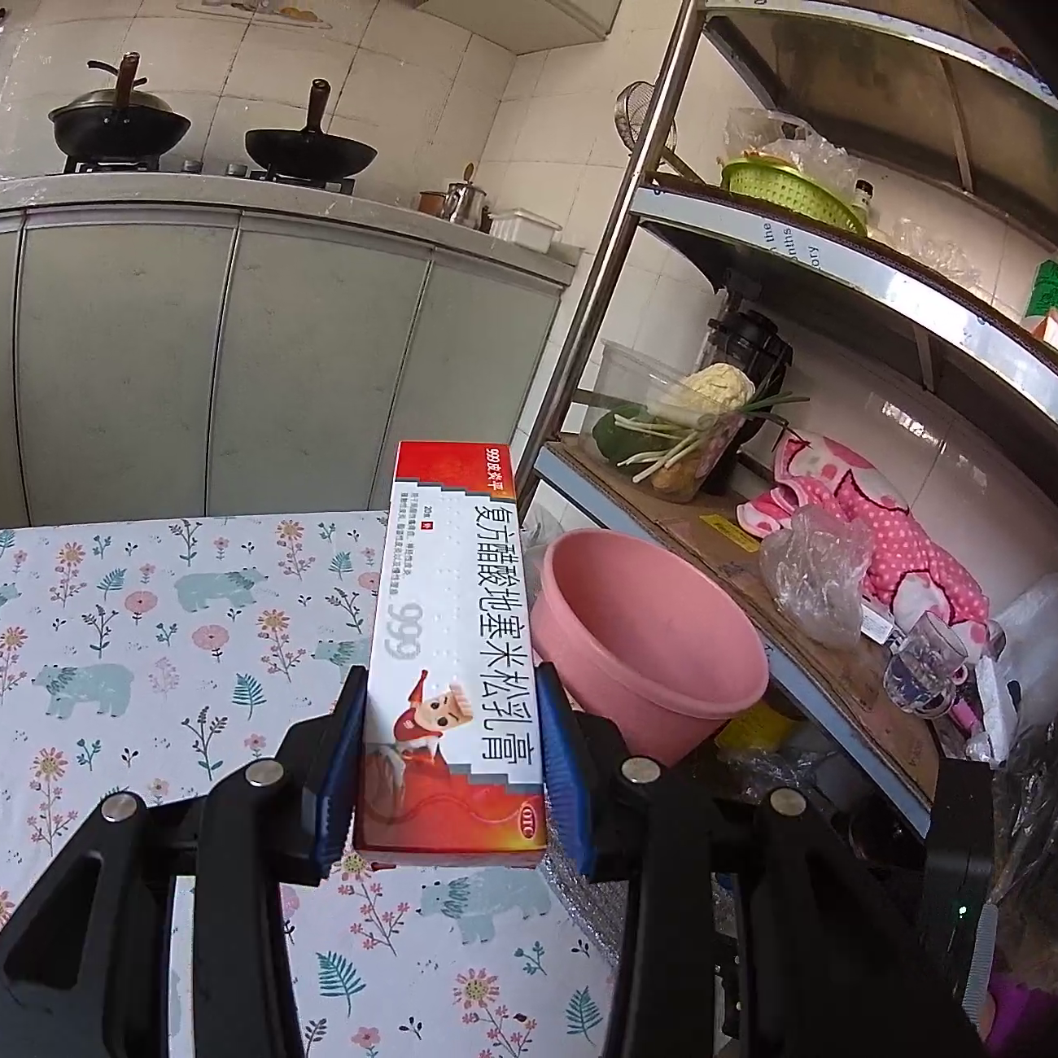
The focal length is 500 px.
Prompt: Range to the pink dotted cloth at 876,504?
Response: Roughly 0.534 metres.

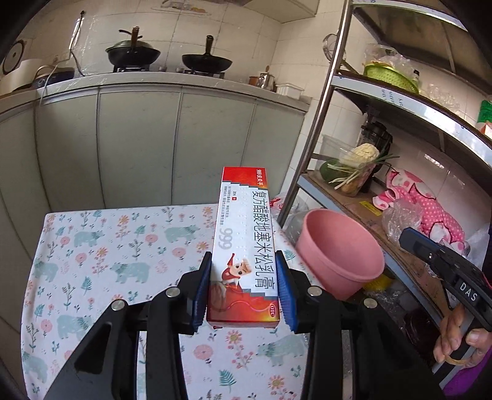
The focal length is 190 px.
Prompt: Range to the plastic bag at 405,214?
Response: Roughly 0.392 metres.

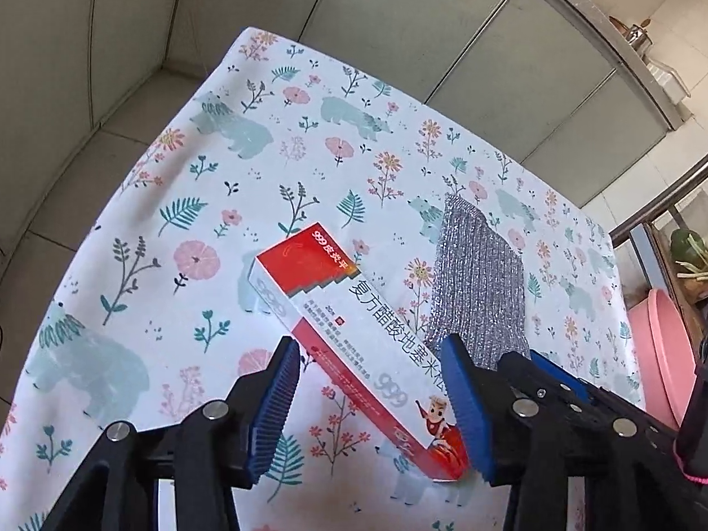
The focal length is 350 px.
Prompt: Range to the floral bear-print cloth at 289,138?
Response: Roughly 0.226 metres.

